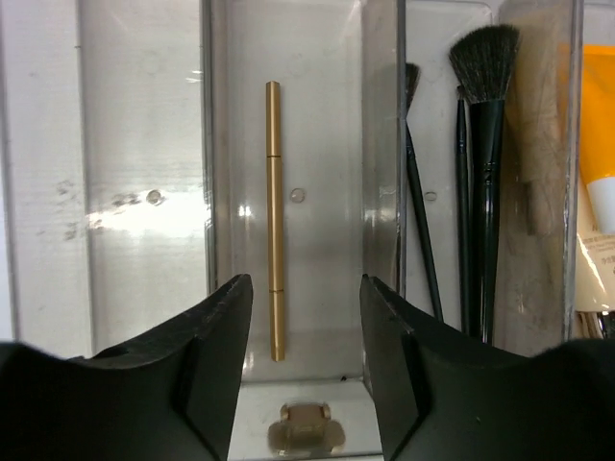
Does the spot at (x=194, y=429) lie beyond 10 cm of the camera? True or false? False
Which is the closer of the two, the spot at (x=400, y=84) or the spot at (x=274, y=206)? spot at (x=400, y=84)
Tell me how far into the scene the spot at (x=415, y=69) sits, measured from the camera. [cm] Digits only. 21.1
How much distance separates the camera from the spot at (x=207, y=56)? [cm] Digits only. 20.6
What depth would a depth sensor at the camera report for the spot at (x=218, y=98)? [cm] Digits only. 21.0
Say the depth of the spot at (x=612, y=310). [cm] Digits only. 19.7
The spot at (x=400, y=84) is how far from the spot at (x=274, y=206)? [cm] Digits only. 9.1
